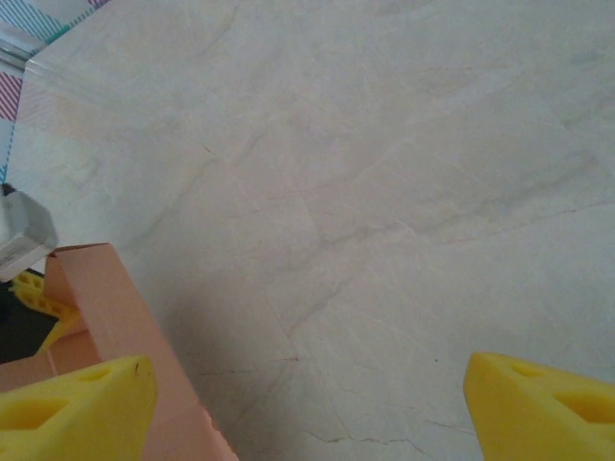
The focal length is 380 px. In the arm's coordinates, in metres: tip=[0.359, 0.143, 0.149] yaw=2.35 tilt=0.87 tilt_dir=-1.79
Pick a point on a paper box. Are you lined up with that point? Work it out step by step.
Paper box: pixel (86, 278)
Spot straight below the gripper: (445, 345)
Offset right in the image ≈ -0.205 m
Offset up in the image ≈ 0.042 m
Image right, in the arm's axes = (cos(yaw), sin(yaw)) = (cos(2.35), sin(2.35)) = (-0.703, 0.711)
Image up, in the arm's axes = (-sin(yaw), cos(yaw)) = (-0.711, -0.703)
Move = offset right × image right + offset up × image up = -0.205 × (-0.703, 0.711) + 0.042 × (-0.711, -0.703) = (0.114, -0.175) m
New position = tip + move = (0.359, 0.143) + (0.114, -0.175) = (0.473, -0.032) m
Length of the move = √(0.114² + (-0.175)²) = 0.209 m
Lined up (within 0.02 m)? 0.209 ≥ 0.02, so no
